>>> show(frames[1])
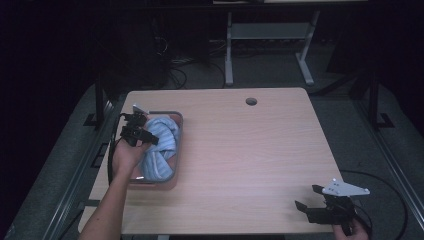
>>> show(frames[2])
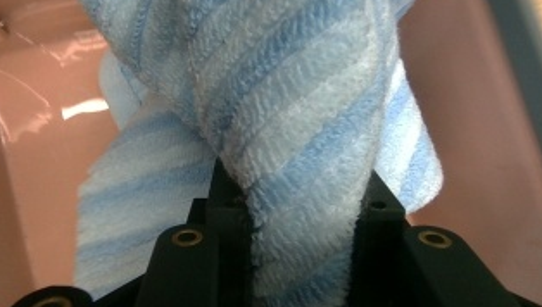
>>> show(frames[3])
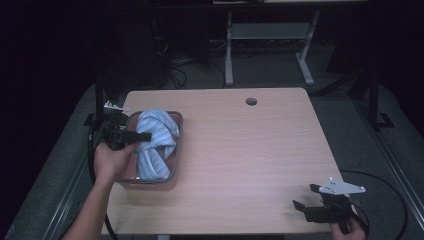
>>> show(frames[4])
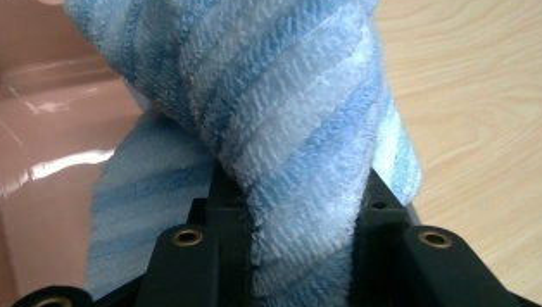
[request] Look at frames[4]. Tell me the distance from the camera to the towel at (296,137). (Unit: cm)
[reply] 7.7
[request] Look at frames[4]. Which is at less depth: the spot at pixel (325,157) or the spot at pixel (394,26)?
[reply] spot at pixel (325,157)
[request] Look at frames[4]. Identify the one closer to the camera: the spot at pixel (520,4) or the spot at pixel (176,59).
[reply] spot at pixel (176,59)
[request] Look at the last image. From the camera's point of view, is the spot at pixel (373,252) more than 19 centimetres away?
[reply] Nope
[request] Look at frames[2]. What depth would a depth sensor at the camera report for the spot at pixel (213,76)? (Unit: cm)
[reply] 7.8
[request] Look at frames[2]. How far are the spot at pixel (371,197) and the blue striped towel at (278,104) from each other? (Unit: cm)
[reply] 2.9
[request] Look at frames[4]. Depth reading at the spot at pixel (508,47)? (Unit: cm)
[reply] 40.4
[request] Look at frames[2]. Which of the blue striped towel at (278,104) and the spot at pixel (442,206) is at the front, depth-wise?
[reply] blue striped towel at (278,104)
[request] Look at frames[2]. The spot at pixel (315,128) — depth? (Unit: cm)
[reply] 7.4
